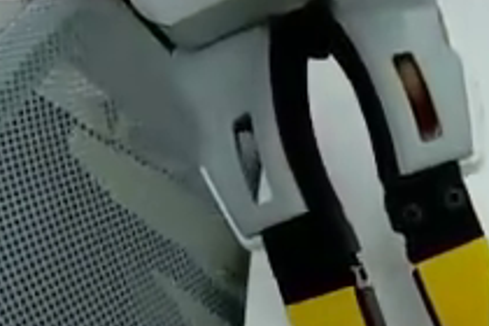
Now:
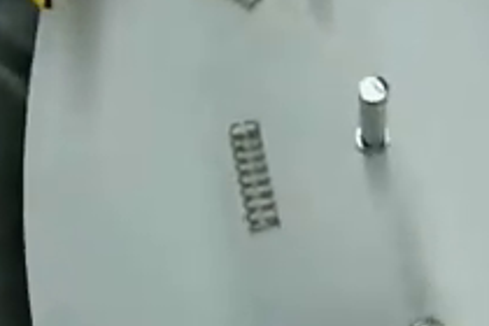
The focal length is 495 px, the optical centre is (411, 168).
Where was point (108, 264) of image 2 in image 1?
out of view
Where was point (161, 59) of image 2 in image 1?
out of view
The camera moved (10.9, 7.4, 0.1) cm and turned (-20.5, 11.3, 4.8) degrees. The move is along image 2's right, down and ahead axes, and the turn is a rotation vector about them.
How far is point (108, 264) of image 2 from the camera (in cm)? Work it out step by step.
Same point in image 1: out of view, so can't triangulate
Depth: about 21.4 cm
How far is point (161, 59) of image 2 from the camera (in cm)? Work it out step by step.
Same point in image 1: out of view, so can't triangulate
Depth: about 24.9 cm
